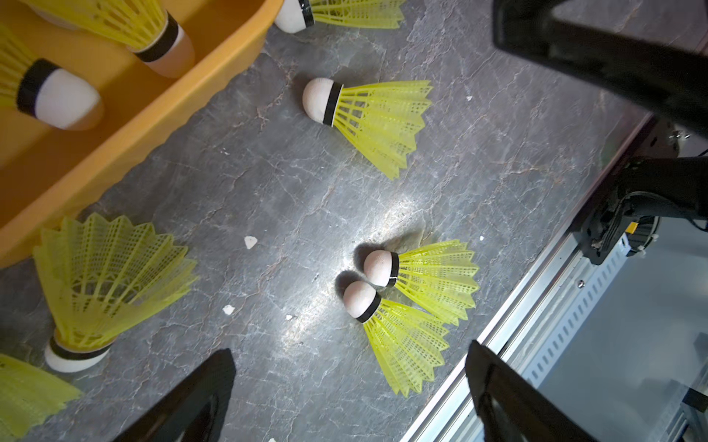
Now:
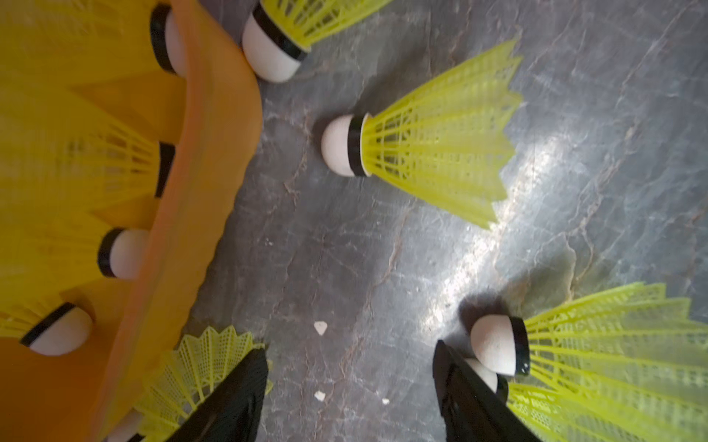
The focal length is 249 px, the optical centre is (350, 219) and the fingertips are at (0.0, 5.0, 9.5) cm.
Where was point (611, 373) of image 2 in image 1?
[433, 286]
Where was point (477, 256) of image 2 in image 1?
[377, 211]
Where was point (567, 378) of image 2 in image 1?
[412, 288]
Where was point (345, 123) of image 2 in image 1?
[329, 82]
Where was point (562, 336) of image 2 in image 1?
[415, 262]
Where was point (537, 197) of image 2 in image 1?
[414, 184]
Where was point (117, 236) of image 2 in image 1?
[55, 74]
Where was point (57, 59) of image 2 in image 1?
out of view
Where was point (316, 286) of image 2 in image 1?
[258, 203]
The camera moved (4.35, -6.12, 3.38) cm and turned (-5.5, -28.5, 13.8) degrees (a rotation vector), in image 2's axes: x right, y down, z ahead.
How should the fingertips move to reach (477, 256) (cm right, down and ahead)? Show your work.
In image 1: (377, 211)
Lens distortion: small
Without the rotation = (377, 211) rotated by (5.5, 28.5, -13.8) degrees = (515, 158)
Parallax in y = 158 - 256 = -98 px
Pixels from centre = 158 - 219 = -61 px
Depth = (focal length * move down - pixels from centre * move ahead) / parallax = (249 * (-6.12) - (-61) * 3.38) / (-98) = (-1523.88 - (-206.18)) / (-98) = -1317.7 / (-98) = 13.4 cm
Right of the camera = (x - centre x) * depth / focal length = (477 - 350) * 13.4 / 249 = 6.8 cm
Down from the camera = (y - centre y) * depth / focal length = (256 - 219) * 13.4 / 249 = 2.0 cm
Offset = (right, down, depth) - fingertips = (6.8, 2.0, 13.4) - (0.0, 5.0, 9.5) = (6.8, -3.0, 3.9) cm
Between the fingers? no
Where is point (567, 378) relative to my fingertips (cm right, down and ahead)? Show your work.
In image 1: (412, 288)
Lens distortion: small
Without the rotation = (412, 288) rotated by (5.5, 28.5, -13.8) degrees = (592, 241)
Parallax in y = 241 - 378 = -137 px
Pixels from centre = 241 - 219 = 22 px
Depth = (focal length * move down - pixels from centre * move ahead) / parallax = (249 * (-6.12) - 22 * 3.38) / (-137) = (-1523.88 - 74.36) / (-137) = -1598.24 / (-137) = 11.7 cm
Right of the camera: about 10.3 cm
Down from the camera: about 7.1 cm
Offset = (right, down, depth) - fingertips = (10.3, 7.1, 11.7) - (0.0, 5.0, 9.5) = (10.3, 2.1, 2.2) cm
Between the fingers? no
